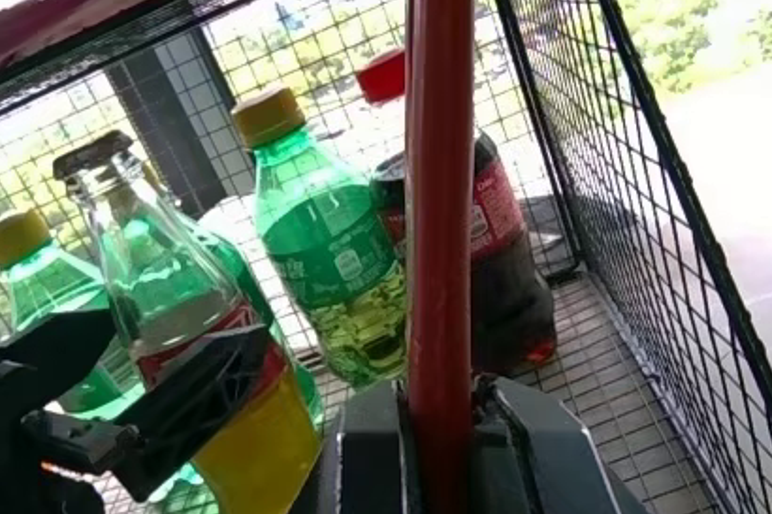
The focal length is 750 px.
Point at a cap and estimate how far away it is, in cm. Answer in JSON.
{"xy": [266, 117], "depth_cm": 33.0}
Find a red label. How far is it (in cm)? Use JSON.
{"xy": [232, 317], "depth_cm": 27.3}
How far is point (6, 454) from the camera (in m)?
0.196
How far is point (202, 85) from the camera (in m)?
0.736
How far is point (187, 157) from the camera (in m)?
0.725
